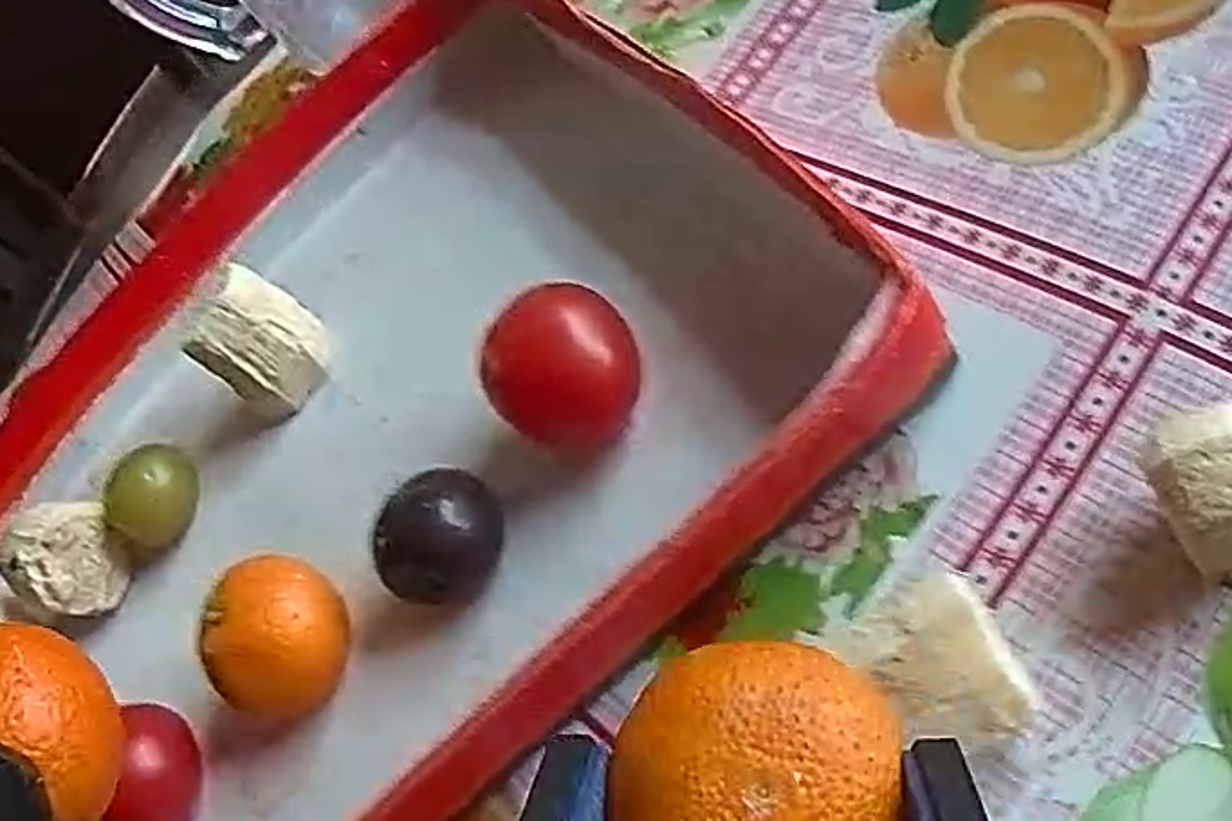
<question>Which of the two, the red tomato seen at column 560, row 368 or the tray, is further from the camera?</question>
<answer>the tray</answer>
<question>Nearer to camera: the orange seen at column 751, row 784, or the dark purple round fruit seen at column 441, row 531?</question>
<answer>the orange</answer>
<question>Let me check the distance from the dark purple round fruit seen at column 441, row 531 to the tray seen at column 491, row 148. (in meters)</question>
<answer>0.128 m</answer>
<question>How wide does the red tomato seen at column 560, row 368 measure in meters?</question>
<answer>0.033 m</answer>
